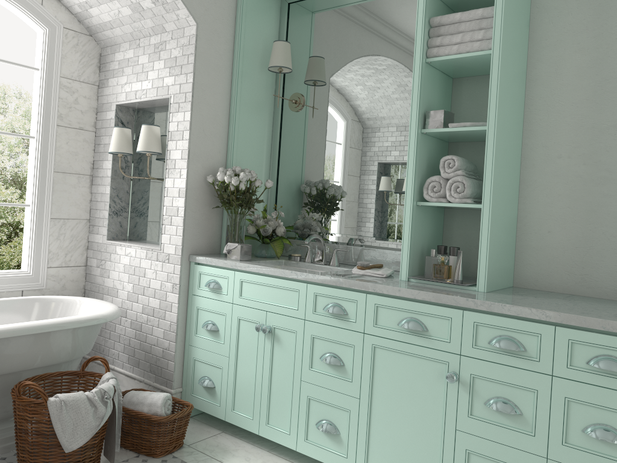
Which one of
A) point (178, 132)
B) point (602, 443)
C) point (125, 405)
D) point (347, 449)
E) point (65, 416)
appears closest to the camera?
point (602, 443)

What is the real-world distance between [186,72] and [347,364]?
2.25 metres

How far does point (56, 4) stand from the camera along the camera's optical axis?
4137mm

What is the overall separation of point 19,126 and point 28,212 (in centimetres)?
558

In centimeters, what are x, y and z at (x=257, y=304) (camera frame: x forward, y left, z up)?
(333, 32, -59)

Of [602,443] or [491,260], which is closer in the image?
[602,443]

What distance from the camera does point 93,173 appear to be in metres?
4.43

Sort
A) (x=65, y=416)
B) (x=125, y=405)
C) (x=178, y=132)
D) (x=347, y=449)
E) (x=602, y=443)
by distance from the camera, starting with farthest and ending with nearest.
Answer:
(x=178, y=132)
(x=125, y=405)
(x=347, y=449)
(x=65, y=416)
(x=602, y=443)

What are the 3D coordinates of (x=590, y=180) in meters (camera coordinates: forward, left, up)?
(2.86, -1.51, 0.15)

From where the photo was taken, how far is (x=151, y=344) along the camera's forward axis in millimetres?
3849

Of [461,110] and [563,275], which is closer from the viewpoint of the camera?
[563,275]

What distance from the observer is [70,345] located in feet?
10.8

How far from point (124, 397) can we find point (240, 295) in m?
0.92

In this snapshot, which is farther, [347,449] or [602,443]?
[347,449]

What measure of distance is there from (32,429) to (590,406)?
2.58 m

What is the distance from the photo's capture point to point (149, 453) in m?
3.13

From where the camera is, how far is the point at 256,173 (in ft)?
13.6

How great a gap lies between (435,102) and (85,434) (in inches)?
103

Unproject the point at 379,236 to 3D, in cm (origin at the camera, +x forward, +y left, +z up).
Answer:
(364, -49, -18)

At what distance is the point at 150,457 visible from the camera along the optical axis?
3129 mm

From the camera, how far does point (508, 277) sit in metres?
3.01

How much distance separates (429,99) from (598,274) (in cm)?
132

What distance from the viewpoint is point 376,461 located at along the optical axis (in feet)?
9.09
